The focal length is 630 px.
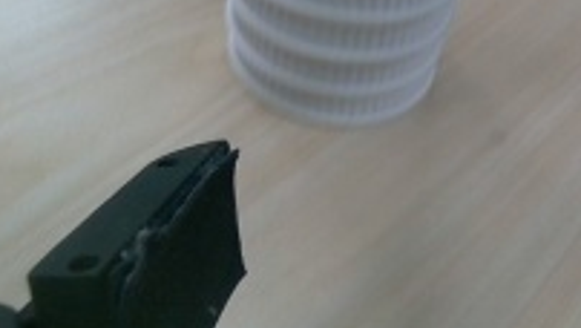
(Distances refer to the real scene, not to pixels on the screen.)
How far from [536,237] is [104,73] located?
0.513ft

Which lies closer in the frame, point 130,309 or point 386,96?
point 130,309

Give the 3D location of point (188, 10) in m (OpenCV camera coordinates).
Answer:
(-0.038, -0.060, 0.252)

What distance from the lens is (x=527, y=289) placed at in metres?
0.183

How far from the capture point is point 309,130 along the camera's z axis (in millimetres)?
218

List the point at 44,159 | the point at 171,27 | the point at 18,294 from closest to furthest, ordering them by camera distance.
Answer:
the point at 18,294 < the point at 44,159 < the point at 171,27

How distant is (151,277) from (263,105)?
0.153 meters

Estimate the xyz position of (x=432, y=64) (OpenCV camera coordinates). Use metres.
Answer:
(0.051, -0.036, 0.219)

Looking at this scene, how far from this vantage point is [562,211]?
0.201 meters

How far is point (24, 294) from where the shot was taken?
180 mm

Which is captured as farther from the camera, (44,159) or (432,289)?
(44,159)

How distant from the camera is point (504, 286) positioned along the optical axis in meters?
0.184

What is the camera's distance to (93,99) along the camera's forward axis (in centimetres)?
22.2

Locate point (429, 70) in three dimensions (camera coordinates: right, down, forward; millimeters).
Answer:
(50, -33, 218)

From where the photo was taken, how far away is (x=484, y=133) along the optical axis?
220 millimetres

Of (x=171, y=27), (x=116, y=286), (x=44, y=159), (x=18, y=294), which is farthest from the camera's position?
(x=171, y=27)

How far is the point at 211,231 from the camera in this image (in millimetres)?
88

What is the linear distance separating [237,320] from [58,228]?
0.058m

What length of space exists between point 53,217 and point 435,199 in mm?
114

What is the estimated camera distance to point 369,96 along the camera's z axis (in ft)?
0.683

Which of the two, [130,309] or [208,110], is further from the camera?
[208,110]

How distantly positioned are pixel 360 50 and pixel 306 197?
1.94 inches

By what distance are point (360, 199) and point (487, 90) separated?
0.244 ft
